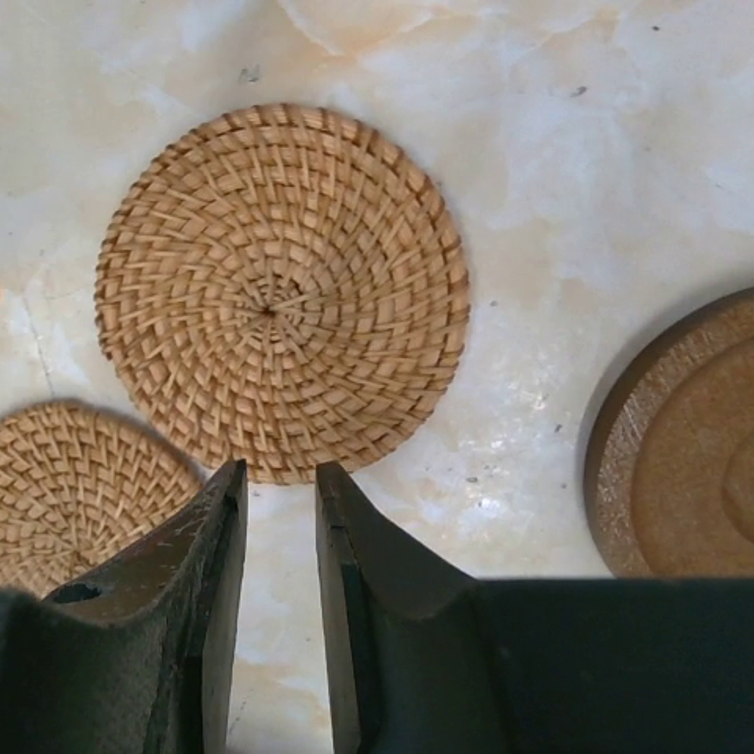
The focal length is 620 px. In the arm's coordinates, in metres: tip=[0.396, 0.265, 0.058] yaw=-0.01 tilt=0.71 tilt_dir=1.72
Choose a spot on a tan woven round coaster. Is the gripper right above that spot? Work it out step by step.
Tan woven round coaster: at (281, 291)
Going straight down, the gripper lands at: (298, 430)
Error right in the picture ≈ -0.004 m
Error up in the picture ≈ 0.041 m
Picture right, in the arm's axes = (cos(yaw), sin(yaw)) = (cos(-0.01), sin(-0.01)) = (1.000, -0.010)
Picture up, in the arm's axes = (-sin(yaw), cos(yaw)) = (0.010, 1.000)
Move = error right × picture right + error up × picture up = -0.004 × (1.000, -0.010) + 0.041 × (0.010, 1.000) = (-0.004, 0.041) m
Target = tip + move = (0.396, 0.265) + (-0.004, 0.041) = (0.392, 0.306) m
Length of the move = √((-0.004)² + 0.041²) = 0.041 m
Lined up (within 0.02 m)? 0.041 ≥ 0.02, so no
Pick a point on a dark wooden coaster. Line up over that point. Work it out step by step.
Dark wooden coaster: at (693, 454)
Going straight down, the gripper lands at: (298, 430)
Error right in the picture ≈ 0.109 m
Error up in the picture ≈ -0.001 m
Picture right, in the arm's axes = (cos(yaw), sin(yaw)) = (cos(-0.01), sin(-0.01)) = (1.000, -0.010)
Picture up, in the arm's axes = (-sin(yaw), cos(yaw)) = (0.010, 1.000)
Move = error right × picture right + error up × picture up = 0.109 × (1.000, -0.010) + (-0.001) × (0.010, 1.000) = (0.109, -0.002) m
Target = tip + move = (0.396, 0.265) + (0.109, -0.002) = (0.505, 0.263) m
Length of the move = √(0.109² + (-0.002)²) = 0.109 m
Lined up already (within 0.02 m)? 0.109 ≥ 0.02, so no
